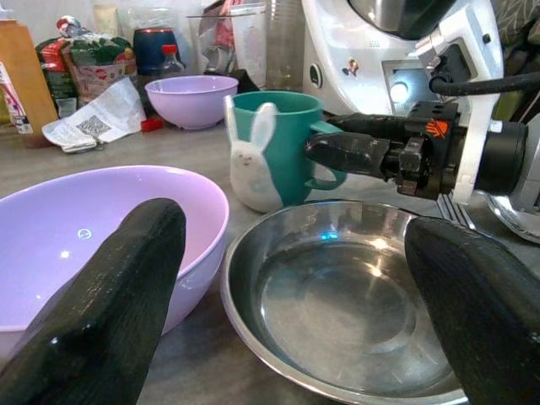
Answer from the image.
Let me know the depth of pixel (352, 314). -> The depth is 208 mm.
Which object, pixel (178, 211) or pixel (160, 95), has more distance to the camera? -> That's pixel (160, 95).
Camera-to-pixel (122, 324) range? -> It's about 62 mm away.
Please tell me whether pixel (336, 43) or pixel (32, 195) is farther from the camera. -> Pixel (336, 43), it's more distant.
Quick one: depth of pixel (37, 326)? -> Somewhere near 55 mm.
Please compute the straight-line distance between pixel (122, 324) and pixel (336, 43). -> Looks like 509 mm.
